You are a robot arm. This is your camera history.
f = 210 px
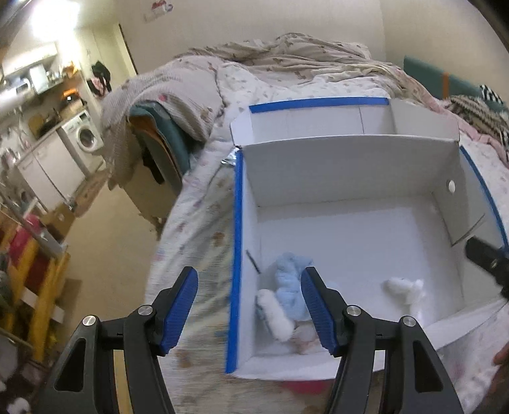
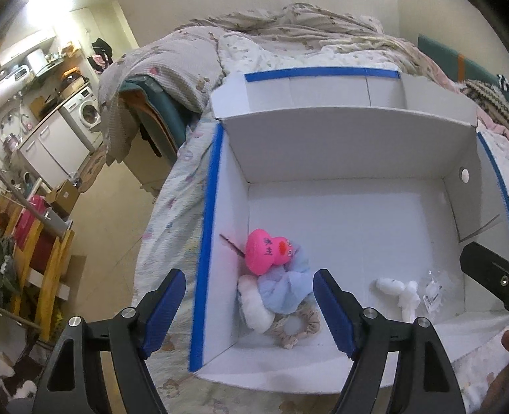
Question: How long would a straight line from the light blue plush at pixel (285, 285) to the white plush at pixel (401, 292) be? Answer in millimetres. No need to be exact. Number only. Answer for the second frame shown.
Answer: 140

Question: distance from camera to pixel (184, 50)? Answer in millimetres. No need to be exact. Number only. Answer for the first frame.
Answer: 1149

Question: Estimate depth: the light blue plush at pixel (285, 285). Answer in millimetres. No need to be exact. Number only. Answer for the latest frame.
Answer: 176

